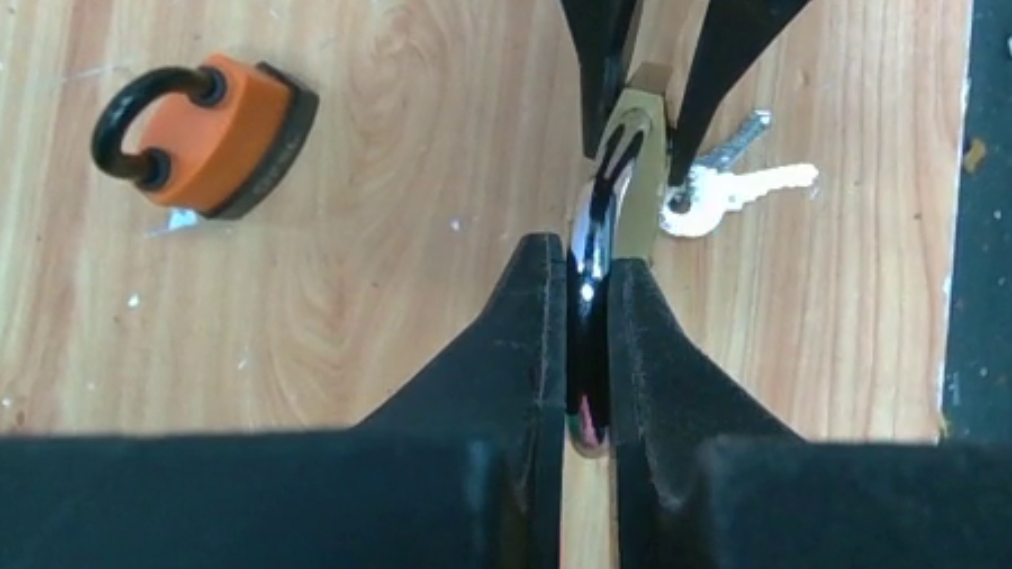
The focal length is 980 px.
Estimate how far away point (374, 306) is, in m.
0.282
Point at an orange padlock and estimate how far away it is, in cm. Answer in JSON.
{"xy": [232, 118], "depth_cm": 25.1}
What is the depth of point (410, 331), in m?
0.280
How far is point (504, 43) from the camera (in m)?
0.285
